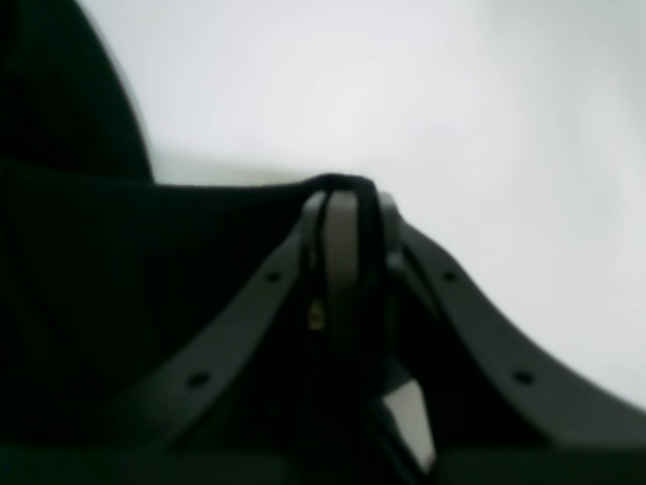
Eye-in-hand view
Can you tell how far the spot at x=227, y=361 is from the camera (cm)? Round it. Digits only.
6
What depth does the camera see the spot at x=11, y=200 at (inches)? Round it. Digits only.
7
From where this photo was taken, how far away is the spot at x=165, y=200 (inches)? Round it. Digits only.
6
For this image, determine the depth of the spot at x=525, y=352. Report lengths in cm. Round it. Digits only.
6
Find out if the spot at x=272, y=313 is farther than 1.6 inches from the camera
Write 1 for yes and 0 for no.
1
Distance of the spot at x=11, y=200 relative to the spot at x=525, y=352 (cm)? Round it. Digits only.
20
